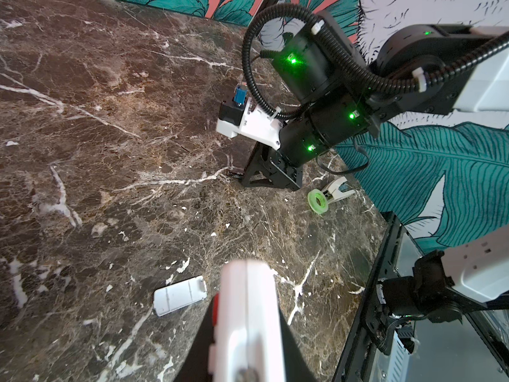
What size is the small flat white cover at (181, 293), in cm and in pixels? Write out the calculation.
Real span ≈ 6.1 cm
Opposite edges: (153, 305), (205, 284)
Span in pixels = √((205 - 153)² + (305 - 284)²) = 56 px
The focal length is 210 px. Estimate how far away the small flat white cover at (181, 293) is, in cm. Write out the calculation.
Depth = focal length · real span / span in pixels = 210 · 6.1 / 56 = 22.9 cm
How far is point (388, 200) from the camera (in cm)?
66.3
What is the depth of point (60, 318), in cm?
19.1
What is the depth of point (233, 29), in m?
0.62
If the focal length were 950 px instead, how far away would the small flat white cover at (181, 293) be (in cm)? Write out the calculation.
Depth = focal length · real span / span in pixels = 950 · 6.1 / 56 = 103.5 cm
